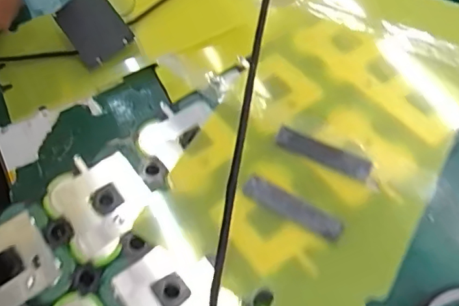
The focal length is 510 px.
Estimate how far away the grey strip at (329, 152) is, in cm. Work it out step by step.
Endpoints: (276, 135), (370, 172)
Physical span ≈ 6.4 cm
Span in pixels = √((370 − 276)² + (172 − 135)²) = 101 px
Depth = focal length × physical span ÷ span in pixels = 510 × 6.4 ÷ 101 = 32.3 cm
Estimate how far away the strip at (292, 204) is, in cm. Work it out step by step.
Endpoints: (244, 183), (340, 235)
Physical span ≈ 6.5 cm
Span in pixels = √((340 − 244)² + (235 − 183)²) = 109 px
Depth = focal length × physical span ÷ span in pixels = 510 × 6.5 ÷ 109 = 30.4 cm
